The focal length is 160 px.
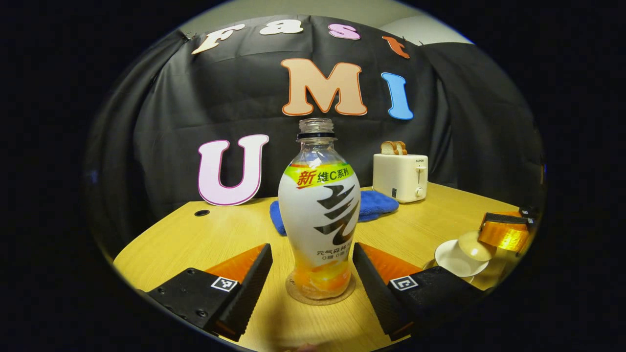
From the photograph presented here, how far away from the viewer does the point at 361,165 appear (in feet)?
2.189

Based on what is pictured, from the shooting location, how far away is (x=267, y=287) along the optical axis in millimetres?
144

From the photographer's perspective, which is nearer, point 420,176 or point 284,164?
point 420,176

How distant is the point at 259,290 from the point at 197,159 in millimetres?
604

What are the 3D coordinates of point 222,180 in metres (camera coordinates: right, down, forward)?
(-0.345, 0.010, 0.533)

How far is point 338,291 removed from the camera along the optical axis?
0.118m

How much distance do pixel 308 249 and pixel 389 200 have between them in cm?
35.1

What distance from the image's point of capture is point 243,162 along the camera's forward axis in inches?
21.41

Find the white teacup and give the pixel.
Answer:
[457, 261]

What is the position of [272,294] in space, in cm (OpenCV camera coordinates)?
(-4.8, 15.7, 13.4)

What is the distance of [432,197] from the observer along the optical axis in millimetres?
426

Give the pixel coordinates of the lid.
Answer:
(474, 240)

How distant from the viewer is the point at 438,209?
1.068 feet

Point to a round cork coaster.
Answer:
[338,298]

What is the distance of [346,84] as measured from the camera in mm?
574

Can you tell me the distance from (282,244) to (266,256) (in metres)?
0.148

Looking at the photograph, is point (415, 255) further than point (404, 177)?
No

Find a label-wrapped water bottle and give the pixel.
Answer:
(321, 210)

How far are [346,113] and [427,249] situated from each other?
615 millimetres

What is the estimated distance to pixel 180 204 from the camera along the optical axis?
1.579ft

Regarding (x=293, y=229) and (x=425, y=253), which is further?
(x=425, y=253)
